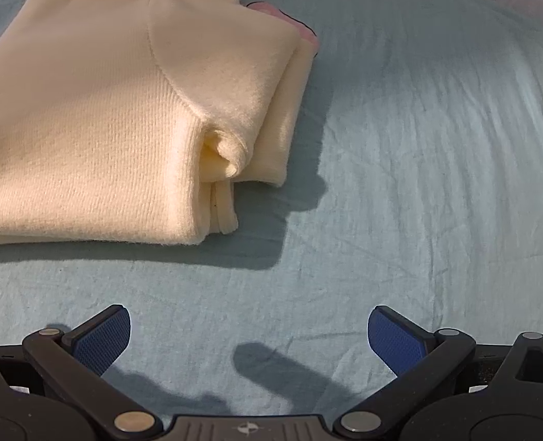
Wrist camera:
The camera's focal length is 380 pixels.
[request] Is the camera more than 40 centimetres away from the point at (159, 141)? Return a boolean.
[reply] False
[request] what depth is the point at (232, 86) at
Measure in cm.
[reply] 21.2 centimetres
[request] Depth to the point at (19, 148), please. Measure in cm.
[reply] 18.6 centimetres
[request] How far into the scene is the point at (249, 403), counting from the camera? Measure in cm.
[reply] 18.2 centimetres
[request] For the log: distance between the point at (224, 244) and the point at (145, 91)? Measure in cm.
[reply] 9.9 centimetres
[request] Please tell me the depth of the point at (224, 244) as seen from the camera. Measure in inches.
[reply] 8.5 inches
